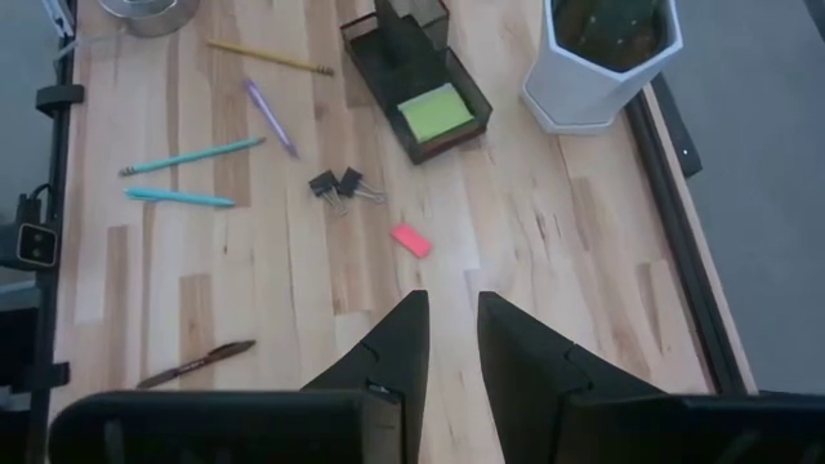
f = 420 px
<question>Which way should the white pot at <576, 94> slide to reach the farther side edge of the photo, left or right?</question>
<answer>left</answer>
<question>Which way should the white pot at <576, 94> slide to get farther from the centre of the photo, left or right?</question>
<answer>right</answer>
